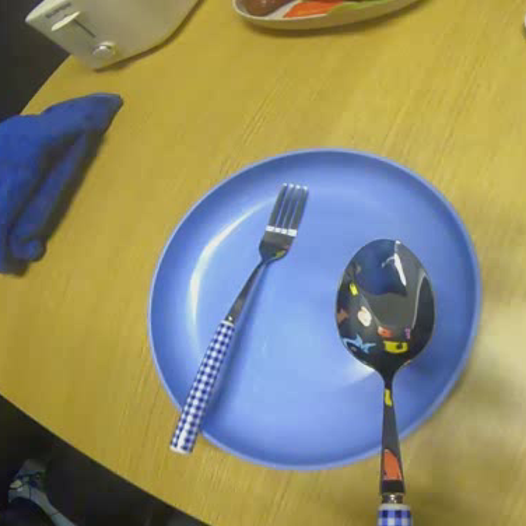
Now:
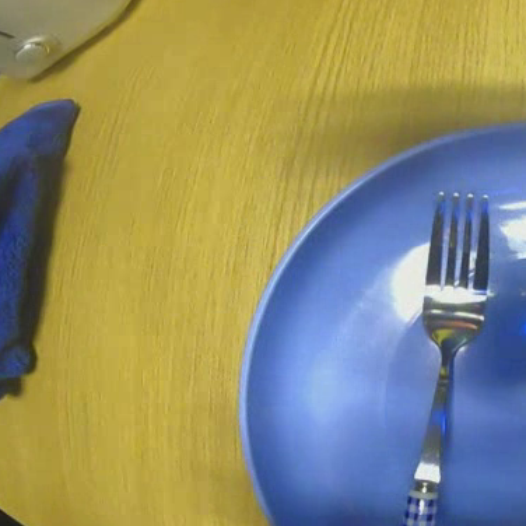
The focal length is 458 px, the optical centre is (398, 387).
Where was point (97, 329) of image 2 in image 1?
[92, 238]
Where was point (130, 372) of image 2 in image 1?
[102, 264]
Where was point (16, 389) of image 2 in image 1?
[21, 270]
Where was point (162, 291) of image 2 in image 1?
[137, 221]
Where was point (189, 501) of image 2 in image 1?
[106, 347]
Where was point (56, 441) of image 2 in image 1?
[37, 307]
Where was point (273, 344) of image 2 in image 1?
[179, 245]
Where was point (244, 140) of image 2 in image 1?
[206, 146]
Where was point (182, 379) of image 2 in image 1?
[130, 270]
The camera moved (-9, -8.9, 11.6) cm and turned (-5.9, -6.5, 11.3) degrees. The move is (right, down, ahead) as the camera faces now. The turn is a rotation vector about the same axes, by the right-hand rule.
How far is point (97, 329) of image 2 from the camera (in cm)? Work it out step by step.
In image 1: (92, 238)
Lens distortion: too large to triangulate
Depth by eye ≈ 19.4 cm
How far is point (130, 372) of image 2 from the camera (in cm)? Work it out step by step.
In image 1: (102, 264)
Lens distortion: too large to triangulate
Depth by eye ≈ 19.3 cm
